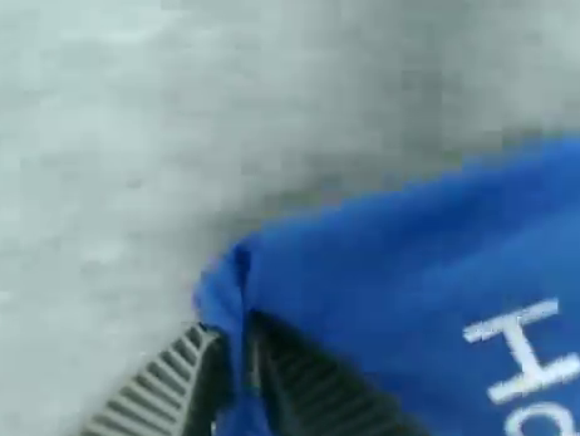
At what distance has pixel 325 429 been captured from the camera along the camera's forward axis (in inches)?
3.53

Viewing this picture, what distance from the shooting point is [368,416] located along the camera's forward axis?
9.3 centimetres

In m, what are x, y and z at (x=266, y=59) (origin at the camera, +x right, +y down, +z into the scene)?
(-0.005, -0.036, 0.131)

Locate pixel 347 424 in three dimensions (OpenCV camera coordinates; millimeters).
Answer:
(9, 33, 91)

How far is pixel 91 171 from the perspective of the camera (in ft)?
0.433

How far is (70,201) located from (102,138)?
0.054 ft

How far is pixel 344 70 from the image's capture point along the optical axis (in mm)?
131

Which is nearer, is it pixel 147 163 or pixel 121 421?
pixel 121 421

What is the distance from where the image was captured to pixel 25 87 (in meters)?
0.130

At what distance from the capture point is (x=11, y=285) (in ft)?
0.441

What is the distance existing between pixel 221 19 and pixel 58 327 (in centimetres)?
8.2

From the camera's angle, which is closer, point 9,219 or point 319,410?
point 319,410

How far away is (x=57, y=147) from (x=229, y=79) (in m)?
0.043

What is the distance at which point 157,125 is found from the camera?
13.1cm

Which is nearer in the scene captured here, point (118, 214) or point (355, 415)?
point (355, 415)

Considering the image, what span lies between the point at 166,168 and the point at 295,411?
0.065 metres

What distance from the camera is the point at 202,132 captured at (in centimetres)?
13.2

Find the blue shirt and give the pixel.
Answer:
(443, 283)
